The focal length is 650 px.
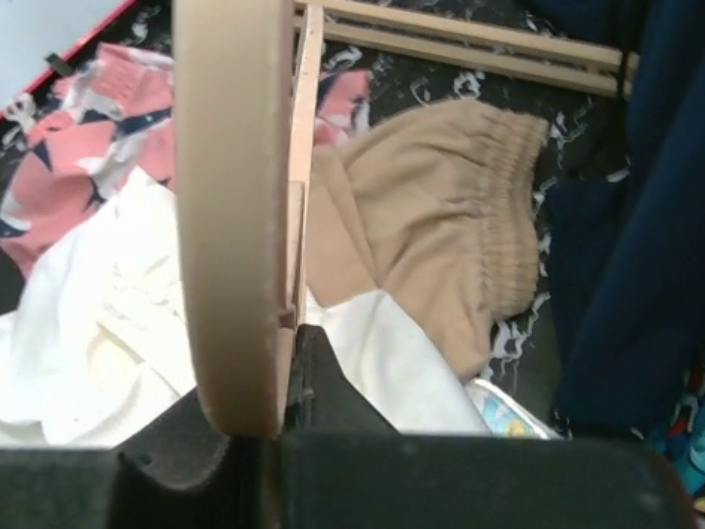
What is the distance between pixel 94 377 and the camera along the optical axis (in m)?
0.442

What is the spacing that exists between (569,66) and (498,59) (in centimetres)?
6.3

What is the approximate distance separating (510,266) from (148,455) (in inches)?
16.22

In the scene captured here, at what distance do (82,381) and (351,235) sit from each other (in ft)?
0.715

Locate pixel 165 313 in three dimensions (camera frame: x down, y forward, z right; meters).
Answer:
(0.033, 0.430, -0.127)

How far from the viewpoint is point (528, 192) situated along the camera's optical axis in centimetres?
52.5

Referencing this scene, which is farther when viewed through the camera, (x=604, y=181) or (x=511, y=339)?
(x=604, y=181)

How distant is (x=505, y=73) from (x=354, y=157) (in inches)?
7.16

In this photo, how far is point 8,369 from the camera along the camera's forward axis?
47.0 cm

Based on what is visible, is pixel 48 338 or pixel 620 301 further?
pixel 48 338

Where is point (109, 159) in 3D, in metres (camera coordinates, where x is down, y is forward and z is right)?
(-0.091, 0.547, -0.210)

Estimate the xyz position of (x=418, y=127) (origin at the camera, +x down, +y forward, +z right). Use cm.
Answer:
(-11.0, 52.5, 5.3)

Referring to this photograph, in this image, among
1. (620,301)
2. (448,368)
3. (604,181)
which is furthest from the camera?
(604,181)

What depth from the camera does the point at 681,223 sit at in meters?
0.302

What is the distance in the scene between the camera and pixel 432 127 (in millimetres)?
521

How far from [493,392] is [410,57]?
1.141ft

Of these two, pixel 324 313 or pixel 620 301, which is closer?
pixel 620 301

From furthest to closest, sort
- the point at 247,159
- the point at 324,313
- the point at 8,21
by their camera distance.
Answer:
the point at 8,21 > the point at 324,313 > the point at 247,159

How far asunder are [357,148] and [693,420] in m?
0.305

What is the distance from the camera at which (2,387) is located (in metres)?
0.460

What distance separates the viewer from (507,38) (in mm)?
569

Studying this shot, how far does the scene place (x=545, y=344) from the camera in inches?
18.34

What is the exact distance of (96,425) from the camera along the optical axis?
0.413m
